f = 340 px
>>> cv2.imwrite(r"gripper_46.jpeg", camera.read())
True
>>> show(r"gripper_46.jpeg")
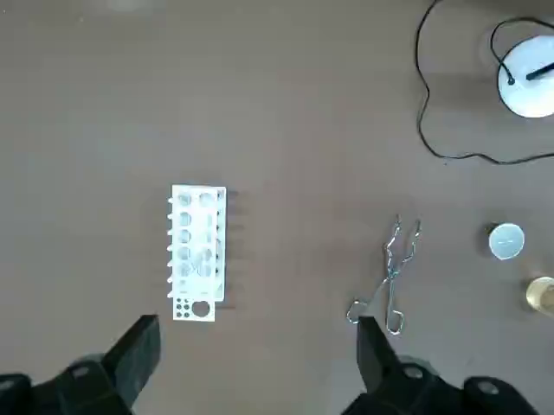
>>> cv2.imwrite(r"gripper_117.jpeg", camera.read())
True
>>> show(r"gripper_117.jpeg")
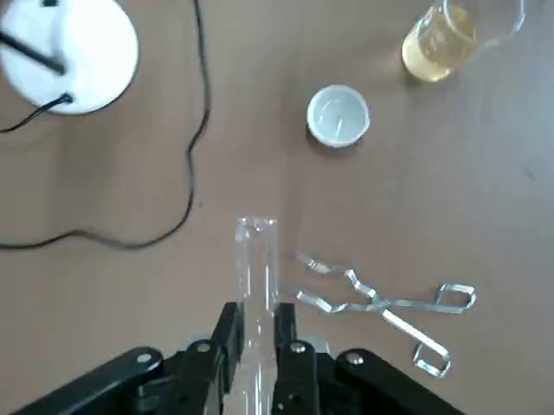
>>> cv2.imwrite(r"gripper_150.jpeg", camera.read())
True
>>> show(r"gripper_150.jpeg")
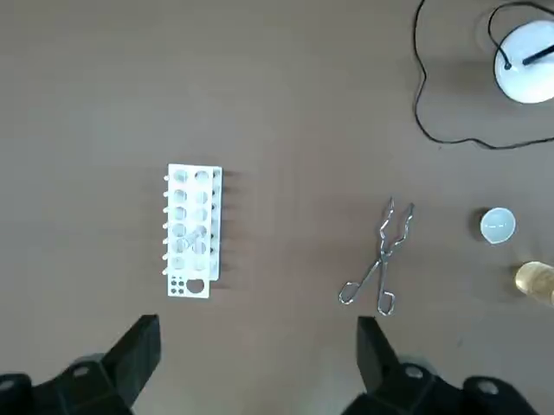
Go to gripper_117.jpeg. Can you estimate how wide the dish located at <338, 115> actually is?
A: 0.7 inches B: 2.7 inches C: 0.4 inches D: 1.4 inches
B
